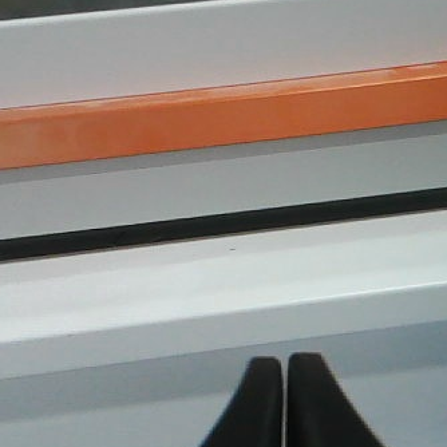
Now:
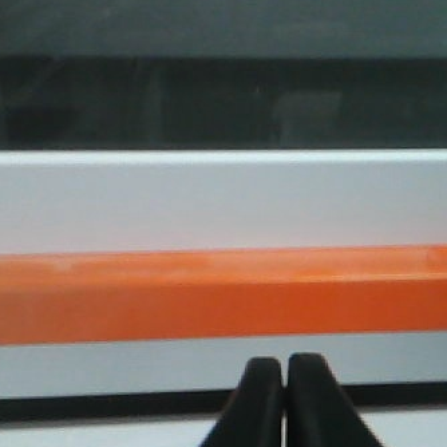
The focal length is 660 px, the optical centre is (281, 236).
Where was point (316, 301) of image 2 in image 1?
[302, 111]
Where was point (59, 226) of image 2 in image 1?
[87, 75]
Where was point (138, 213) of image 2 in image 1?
[149, 58]
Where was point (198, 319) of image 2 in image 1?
[208, 136]
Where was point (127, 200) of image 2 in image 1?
[139, 46]
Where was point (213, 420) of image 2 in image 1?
[232, 241]
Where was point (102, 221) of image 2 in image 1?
[121, 67]
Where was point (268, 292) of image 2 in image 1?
[261, 106]
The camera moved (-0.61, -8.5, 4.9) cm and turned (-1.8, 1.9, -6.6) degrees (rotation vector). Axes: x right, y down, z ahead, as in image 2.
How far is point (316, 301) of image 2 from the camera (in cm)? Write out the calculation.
Same point in image 1: (302, 111)
Lens distortion: small
Without the rotation = (302, 111) rotated by (1.8, -1.9, 6.6) degrees = (296, 92)
Parallax in y = 92 - 301 = -209 px
Pixels from centre = 92 - 236 = -144 px
Depth = (focal length · move down - pixels from centre · move ahead) / parallax = (660 · (-8.5) - (-144) · 4.9) / (-209) = (-5610 - (-705.6)) / (-209) = -4904.4 / (-209) = 23.5 cm
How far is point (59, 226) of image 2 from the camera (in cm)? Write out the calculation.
Same point in image 1: (87, 75)
Lens distortion: small
Without the rotation = (87, 75) rotated by (1.8, -1.9, 6.6) degrees = (83, 28)
Parallax in y = 28 - 226 = -198 px
Pixels from centre = 28 - 236 = -208 px
Depth = (focal length · move down - pixels from centre · move ahead) / parallax = (660 · (-8.5) - (-208) · 4.9) / (-198) = (-5610 - (-1019.2)) / (-198) = -4590.8 / (-198) = 23.2 cm
